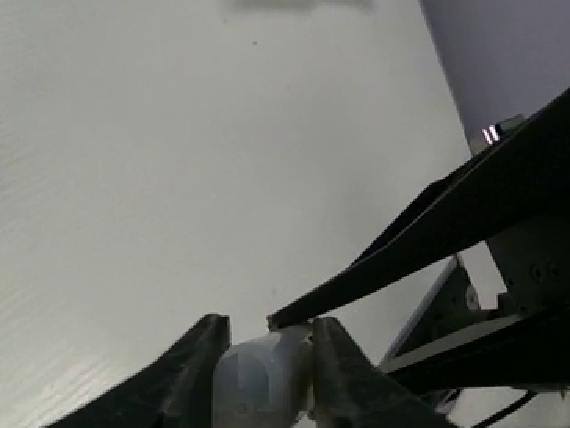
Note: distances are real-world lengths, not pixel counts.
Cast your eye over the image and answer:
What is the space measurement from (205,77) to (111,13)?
76 mm

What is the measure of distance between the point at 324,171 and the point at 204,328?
387 mm

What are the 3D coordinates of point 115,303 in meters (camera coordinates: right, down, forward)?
(-0.094, 0.049, 0.337)

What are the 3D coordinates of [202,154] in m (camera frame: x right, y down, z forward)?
(-0.054, -0.039, 0.408)

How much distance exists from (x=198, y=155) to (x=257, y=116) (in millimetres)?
72

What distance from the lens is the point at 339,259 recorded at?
1.655 feet

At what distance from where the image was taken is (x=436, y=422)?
0.080m

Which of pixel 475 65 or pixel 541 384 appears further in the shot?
pixel 475 65

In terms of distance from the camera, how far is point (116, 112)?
362 millimetres

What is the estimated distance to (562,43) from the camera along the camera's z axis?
2.271 feet

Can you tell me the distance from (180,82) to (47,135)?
0.350 feet

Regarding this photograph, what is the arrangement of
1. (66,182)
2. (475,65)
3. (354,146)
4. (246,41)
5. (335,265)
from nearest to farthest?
(66,182) < (246,41) < (335,265) < (354,146) < (475,65)

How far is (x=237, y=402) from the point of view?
109mm

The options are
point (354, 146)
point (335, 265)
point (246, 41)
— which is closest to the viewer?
point (246, 41)

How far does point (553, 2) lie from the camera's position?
681 millimetres

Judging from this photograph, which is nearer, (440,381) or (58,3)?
(440,381)

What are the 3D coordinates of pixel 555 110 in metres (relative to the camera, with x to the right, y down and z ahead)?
(0.056, -0.022, 0.129)

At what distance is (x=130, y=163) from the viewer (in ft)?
1.190

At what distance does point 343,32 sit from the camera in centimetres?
56.9

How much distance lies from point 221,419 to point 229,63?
364 millimetres

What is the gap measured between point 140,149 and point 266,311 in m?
0.141

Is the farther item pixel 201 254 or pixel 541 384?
pixel 201 254

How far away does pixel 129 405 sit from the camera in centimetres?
8.8
